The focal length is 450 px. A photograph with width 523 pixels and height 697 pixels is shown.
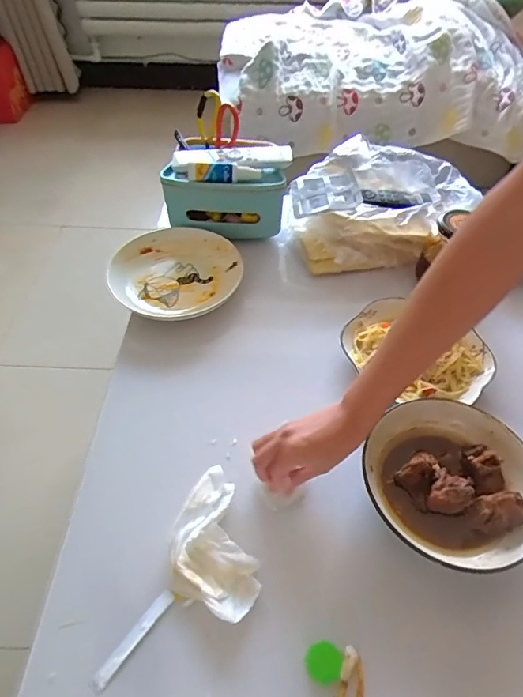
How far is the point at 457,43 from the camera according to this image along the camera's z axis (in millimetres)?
1148

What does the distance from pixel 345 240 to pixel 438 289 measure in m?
0.386

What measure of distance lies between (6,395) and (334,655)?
0.976 meters

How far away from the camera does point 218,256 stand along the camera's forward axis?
736 mm

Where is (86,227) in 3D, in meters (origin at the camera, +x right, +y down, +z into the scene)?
(-0.578, -0.398, 1.473)

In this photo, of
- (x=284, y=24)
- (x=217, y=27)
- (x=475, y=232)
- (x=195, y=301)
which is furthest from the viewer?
(x=217, y=27)

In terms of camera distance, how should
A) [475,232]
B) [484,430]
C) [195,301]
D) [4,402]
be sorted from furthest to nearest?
1. [4,402]
2. [195,301]
3. [484,430]
4. [475,232]

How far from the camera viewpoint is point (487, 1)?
4.135 ft

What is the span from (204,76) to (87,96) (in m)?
0.564

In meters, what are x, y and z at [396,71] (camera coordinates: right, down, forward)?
(0.355, -0.726, 1.170)

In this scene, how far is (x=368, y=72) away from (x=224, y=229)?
0.754 meters

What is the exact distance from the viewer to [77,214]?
61.65 inches

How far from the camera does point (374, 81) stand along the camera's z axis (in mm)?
1167

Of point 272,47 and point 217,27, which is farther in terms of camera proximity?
point 217,27

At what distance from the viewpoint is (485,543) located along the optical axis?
45.0 centimetres

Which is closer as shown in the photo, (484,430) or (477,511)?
(477,511)

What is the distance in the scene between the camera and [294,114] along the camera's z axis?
1.159m

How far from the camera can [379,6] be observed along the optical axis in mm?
1380

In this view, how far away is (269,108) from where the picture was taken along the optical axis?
115.1 centimetres

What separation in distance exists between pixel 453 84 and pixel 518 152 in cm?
26.1

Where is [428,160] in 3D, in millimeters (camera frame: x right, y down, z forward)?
(290, -326, 774)

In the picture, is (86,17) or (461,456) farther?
(86,17)

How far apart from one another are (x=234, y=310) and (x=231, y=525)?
426 millimetres
